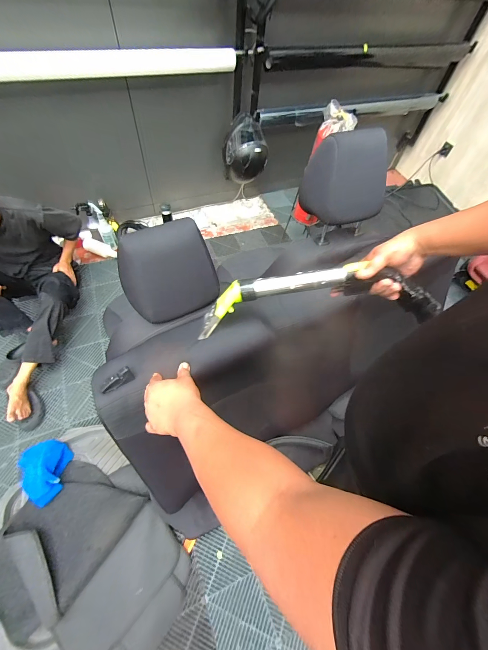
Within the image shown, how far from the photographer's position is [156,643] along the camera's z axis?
0.883 metres

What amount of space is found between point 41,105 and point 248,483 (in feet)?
6.115

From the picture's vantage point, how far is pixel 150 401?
471 millimetres

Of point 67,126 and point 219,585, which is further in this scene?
point 67,126

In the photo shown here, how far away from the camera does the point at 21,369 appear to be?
1235 mm

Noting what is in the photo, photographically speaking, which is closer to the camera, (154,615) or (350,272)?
(350,272)

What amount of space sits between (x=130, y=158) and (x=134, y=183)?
0.171 metres

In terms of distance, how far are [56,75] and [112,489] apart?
5.798 ft

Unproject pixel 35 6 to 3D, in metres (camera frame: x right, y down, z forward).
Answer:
(-0.849, -1.297, 1.090)

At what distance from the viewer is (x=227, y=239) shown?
1.985 meters

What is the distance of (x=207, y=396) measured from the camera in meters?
0.708

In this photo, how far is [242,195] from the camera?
2.275m

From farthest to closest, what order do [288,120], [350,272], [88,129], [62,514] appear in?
[288,120] > [88,129] > [62,514] > [350,272]

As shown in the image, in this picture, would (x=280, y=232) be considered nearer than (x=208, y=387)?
No

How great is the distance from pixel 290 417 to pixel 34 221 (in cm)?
142.4

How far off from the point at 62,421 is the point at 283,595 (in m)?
1.373

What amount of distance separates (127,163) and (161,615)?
2252 millimetres

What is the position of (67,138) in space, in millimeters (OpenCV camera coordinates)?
(-977, -1033, 1484)

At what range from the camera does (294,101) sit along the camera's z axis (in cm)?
189.3

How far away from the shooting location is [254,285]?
541mm

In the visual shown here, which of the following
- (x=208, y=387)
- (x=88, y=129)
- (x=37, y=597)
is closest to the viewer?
(x=208, y=387)

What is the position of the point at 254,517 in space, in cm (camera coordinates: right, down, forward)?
(0.9, 16.9, 23.5)

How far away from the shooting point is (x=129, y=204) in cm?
197.0
